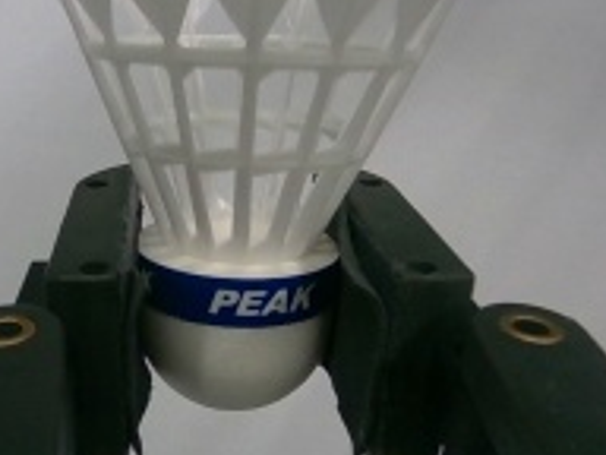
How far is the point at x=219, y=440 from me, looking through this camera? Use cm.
Maybe 17.9 centimeters.
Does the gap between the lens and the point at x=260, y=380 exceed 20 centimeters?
no
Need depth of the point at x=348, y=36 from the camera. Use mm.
The depth is 70 millimeters.
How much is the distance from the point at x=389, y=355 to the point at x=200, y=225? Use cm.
About 2.7 centimeters.
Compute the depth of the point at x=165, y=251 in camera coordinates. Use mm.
Depth: 88 millimeters.
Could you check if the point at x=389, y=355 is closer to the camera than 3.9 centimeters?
no
